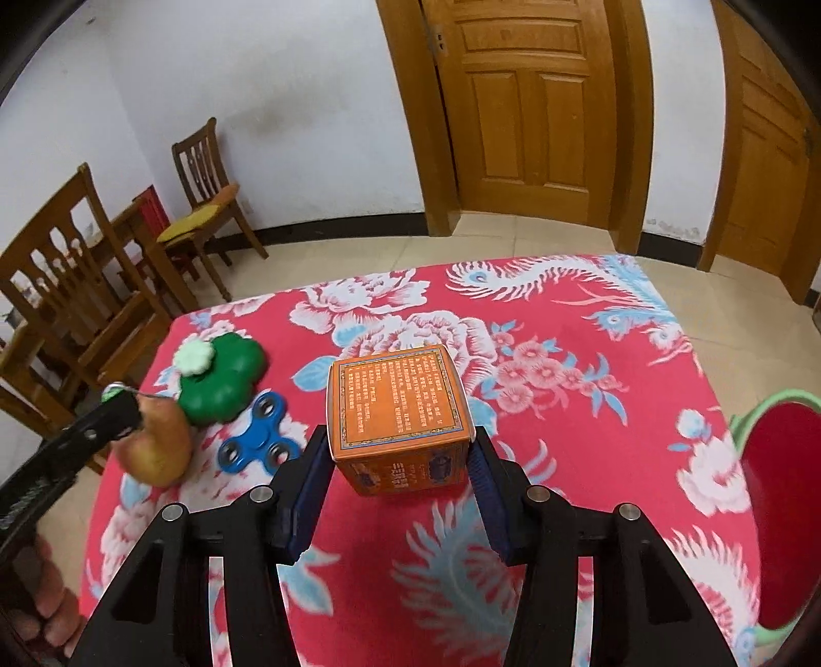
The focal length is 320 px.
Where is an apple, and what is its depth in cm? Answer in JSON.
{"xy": [157, 449], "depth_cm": 16.1}
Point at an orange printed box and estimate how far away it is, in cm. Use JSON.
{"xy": [398, 406], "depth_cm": 10.8}
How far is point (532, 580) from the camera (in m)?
0.05
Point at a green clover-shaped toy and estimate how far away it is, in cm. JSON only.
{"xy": [221, 377], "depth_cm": 22.5}
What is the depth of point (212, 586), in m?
0.14
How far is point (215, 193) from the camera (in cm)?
138.1
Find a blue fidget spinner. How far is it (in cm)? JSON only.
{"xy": [259, 444], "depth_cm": 19.5}
